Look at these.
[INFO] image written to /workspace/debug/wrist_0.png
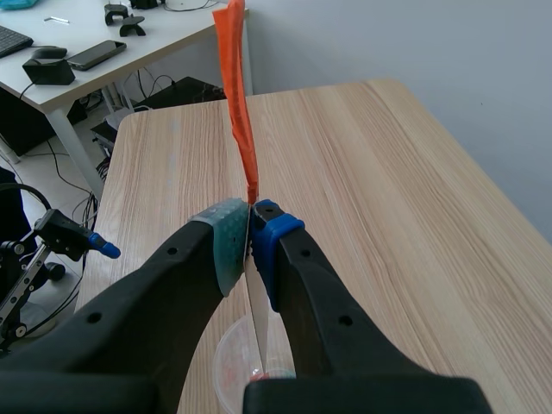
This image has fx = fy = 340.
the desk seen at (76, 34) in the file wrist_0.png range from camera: 98.5 cm
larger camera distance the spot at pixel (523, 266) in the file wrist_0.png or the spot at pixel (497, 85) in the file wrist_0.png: The spot at pixel (497, 85) in the file wrist_0.png
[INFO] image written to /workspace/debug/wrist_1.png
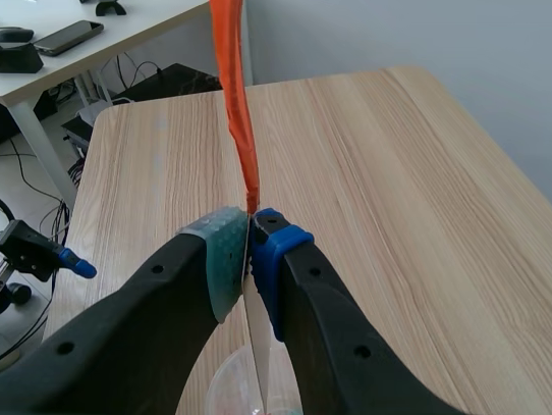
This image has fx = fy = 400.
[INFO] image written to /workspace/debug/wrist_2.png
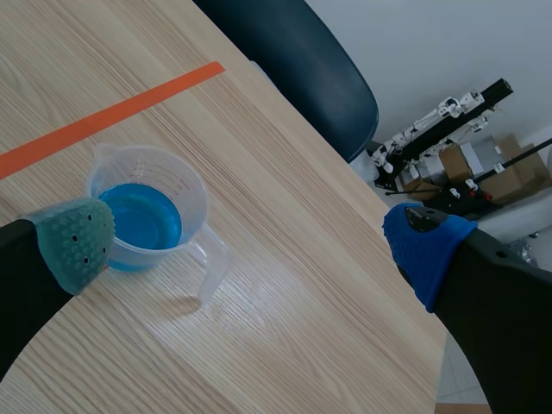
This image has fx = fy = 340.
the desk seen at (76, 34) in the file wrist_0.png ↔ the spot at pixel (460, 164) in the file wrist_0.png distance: 109.0 cm
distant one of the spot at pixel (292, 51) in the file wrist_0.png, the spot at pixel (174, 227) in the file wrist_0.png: The spot at pixel (292, 51) in the file wrist_0.png
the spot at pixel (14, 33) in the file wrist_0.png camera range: 99.0 cm
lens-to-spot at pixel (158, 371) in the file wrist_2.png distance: 29.0 cm
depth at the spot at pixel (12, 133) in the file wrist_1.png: 194.7 cm
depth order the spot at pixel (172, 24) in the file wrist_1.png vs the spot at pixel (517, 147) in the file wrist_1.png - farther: The spot at pixel (172, 24) in the file wrist_1.png
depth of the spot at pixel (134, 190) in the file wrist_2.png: 31.4 cm
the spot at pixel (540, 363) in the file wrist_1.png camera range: 34.9 cm
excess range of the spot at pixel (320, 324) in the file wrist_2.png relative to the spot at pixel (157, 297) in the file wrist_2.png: 9.2 cm
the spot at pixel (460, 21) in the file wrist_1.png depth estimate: 68.1 cm
